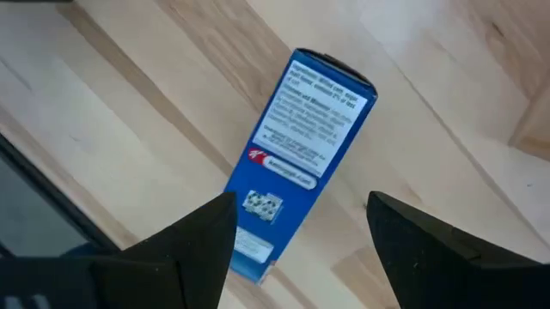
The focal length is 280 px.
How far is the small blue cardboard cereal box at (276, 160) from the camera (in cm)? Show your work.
Real span ≈ 4.4 cm
Edges: (246, 145), (324, 186)
Span in pixels = √((324 − 246)² + (186 − 145)²) = 88 px
Depth = focal length × real span ÷ span in pixels = 280 × 4.4 ÷ 88 = 14.0 cm
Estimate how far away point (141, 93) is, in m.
0.21
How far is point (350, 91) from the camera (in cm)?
12.4
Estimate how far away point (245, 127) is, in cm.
20.7
